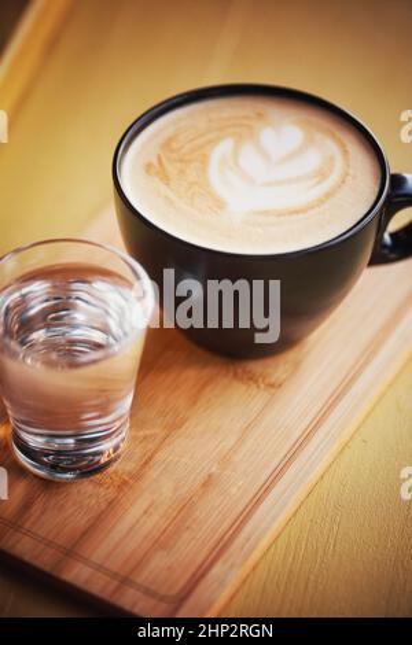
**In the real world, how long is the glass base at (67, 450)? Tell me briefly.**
Probably 3.5 cm.

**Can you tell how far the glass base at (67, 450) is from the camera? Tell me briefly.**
Maybe 50.6 cm.

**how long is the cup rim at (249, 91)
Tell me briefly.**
Probably 9.8 cm.

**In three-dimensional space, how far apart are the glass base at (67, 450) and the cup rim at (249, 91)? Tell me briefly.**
About 15.7 cm apart.

